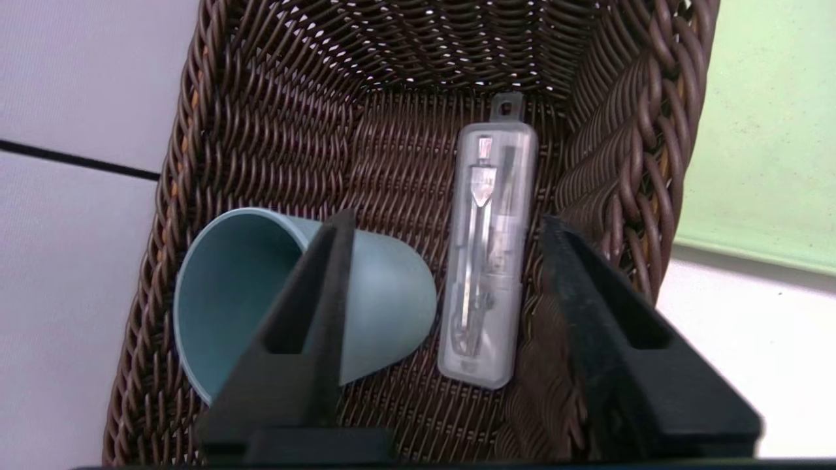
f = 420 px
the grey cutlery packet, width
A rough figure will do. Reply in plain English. A gripper closing on the grey cutlery packet needs an opening of about 4 cm.
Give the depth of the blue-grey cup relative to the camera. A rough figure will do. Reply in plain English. Looking through the camera, the blue-grey cup is about 17 cm away.
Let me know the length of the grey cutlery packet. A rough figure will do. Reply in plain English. The maximum extent of the grey cutlery packet is roughly 15 cm.
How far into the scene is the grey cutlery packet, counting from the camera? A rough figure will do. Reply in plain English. The grey cutlery packet has a depth from the camera of 21 cm.
